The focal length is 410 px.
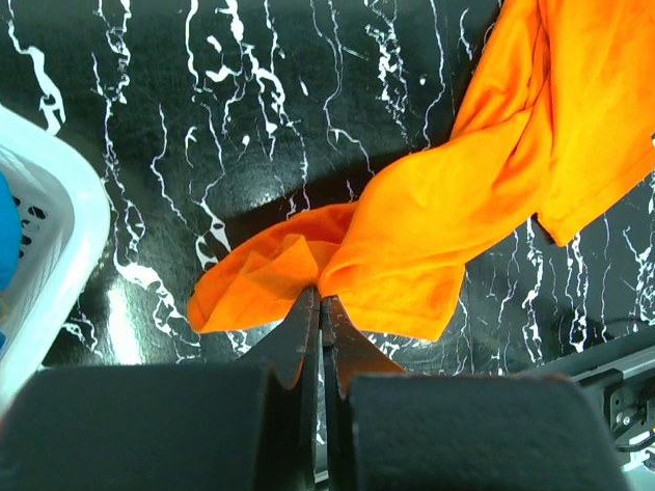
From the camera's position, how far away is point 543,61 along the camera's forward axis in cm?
35.0

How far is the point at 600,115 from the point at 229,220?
1.115ft

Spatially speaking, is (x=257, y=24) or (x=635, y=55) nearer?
(x=257, y=24)

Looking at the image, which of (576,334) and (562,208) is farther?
(576,334)

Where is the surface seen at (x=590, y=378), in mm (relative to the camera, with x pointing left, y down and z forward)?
(-294, 149, 447)

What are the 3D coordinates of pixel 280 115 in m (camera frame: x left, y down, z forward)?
(0.035, -0.096, 0.300)

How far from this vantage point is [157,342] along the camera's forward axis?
290mm

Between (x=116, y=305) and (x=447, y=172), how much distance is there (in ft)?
0.865

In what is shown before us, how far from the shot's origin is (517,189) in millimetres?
347

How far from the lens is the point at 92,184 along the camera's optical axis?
6.90 inches

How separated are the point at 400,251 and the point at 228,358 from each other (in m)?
0.153

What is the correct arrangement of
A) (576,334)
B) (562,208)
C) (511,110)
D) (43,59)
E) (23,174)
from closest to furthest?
(23,174) < (43,59) < (511,110) < (562,208) < (576,334)

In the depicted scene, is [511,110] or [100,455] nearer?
[100,455]

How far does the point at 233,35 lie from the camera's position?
11.15 inches

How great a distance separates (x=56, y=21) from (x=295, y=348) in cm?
27.8

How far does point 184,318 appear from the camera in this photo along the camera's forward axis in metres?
0.294

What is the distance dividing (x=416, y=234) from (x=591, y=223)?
23.2 cm

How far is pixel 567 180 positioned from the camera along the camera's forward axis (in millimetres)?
372

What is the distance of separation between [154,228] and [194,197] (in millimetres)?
35

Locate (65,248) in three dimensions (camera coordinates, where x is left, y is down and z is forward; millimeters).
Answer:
(115, 1, 176)

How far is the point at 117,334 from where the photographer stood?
0.281 meters

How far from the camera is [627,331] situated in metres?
0.451

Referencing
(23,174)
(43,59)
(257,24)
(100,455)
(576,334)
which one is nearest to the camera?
(100,455)
